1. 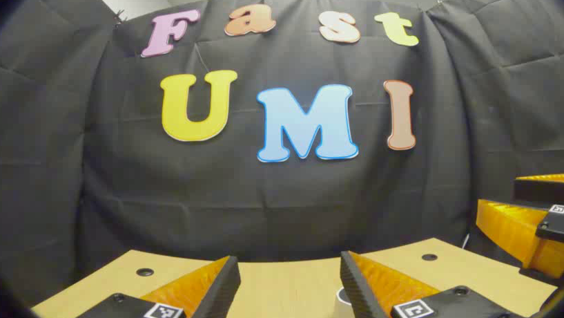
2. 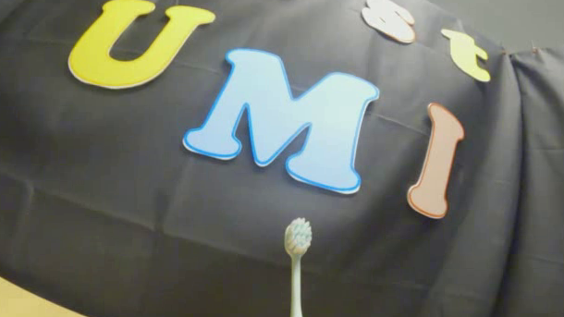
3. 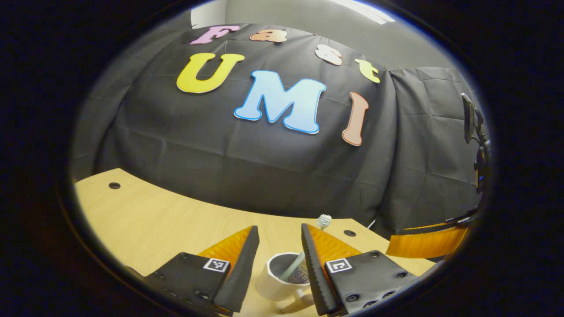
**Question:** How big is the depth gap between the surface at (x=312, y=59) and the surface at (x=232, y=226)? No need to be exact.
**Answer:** approximately 9 in

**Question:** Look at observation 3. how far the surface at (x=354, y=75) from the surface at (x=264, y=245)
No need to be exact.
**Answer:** approximately 43 in

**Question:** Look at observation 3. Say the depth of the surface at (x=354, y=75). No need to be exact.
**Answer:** approximately 26 in

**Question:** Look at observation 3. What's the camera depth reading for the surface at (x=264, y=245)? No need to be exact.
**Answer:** approximately 13 in

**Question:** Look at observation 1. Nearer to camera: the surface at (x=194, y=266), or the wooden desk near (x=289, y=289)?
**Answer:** the wooden desk near (x=289, y=289)

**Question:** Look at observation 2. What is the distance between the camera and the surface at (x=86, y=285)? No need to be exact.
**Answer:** approximately 19 in

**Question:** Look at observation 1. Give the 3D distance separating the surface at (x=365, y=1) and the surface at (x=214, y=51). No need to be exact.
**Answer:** approximately 29 in

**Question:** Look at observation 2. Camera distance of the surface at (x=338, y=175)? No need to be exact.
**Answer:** approximately 26 in

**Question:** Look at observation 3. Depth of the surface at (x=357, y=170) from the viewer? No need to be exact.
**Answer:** approximately 28 in

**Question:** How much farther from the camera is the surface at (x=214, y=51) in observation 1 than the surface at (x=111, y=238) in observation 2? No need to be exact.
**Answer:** 7 in

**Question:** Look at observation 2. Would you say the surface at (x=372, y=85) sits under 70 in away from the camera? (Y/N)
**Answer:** Y

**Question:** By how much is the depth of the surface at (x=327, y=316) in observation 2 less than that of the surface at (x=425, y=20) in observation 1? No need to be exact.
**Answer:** 5 in

